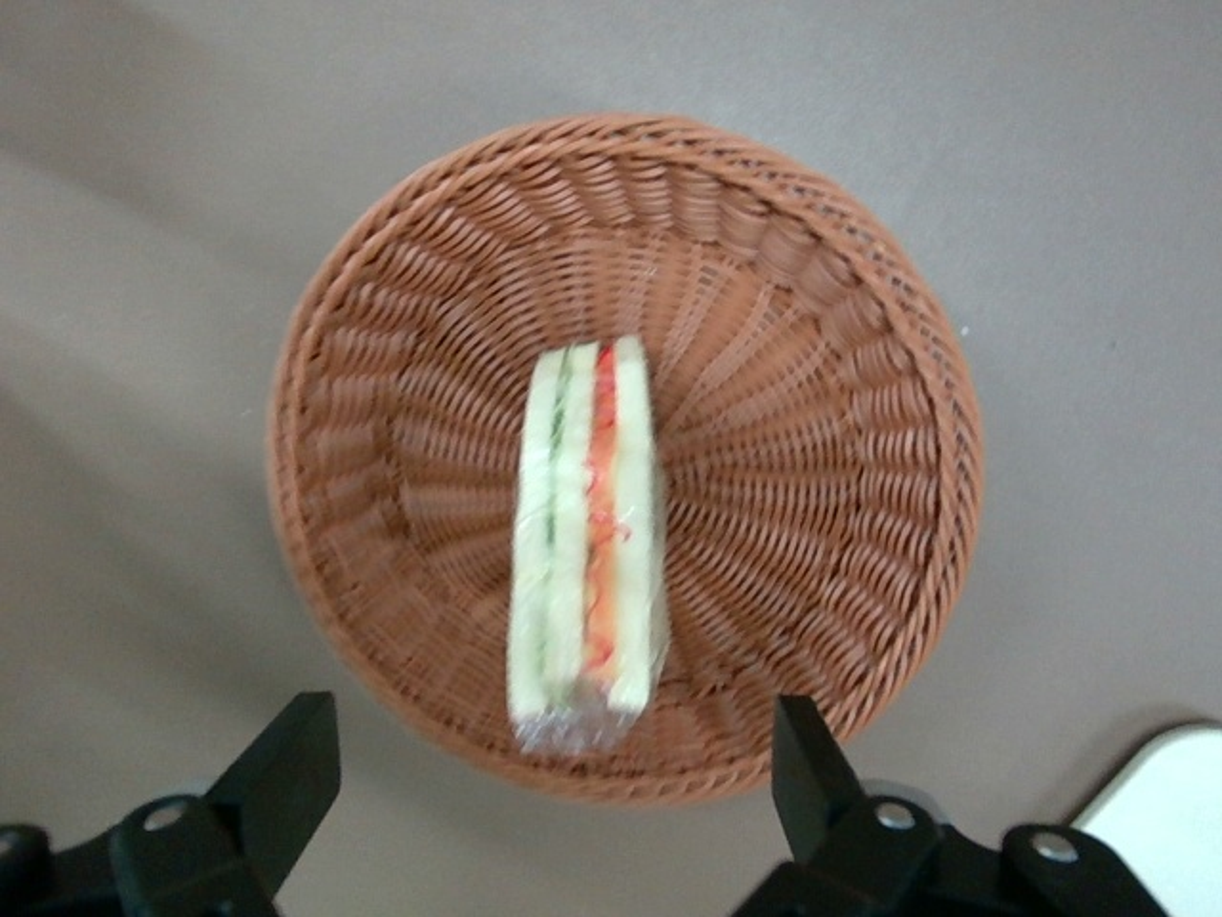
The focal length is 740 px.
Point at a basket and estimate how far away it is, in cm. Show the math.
Pixel: (804, 442)
Edge pixels: (320, 621), (930, 295)
Size in the image = √((930 − 320)² + (621 − 295)²) = 692 px
Actual size ≈ 28.6 cm
Depth = focal length × actual size / size in the image = 740 × 28.6 / 692 = 30.6 cm
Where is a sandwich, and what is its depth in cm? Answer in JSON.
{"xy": [587, 547], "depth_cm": 26.8}
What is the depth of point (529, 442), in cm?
29.6
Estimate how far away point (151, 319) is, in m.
0.363
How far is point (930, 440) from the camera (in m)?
0.285
